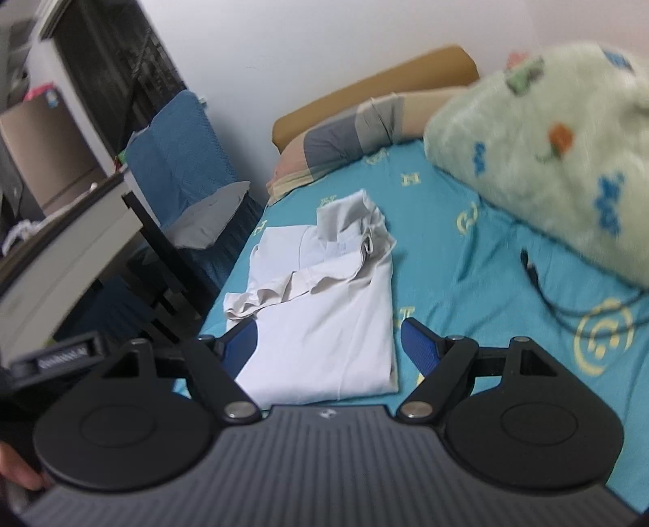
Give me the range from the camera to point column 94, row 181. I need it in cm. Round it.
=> 154cm
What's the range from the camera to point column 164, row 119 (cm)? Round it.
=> 114cm
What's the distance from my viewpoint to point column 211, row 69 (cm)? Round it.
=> 113cm
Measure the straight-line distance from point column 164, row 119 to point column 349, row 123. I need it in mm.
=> 914mm
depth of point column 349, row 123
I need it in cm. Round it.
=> 82cm
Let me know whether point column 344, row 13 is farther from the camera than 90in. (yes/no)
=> No
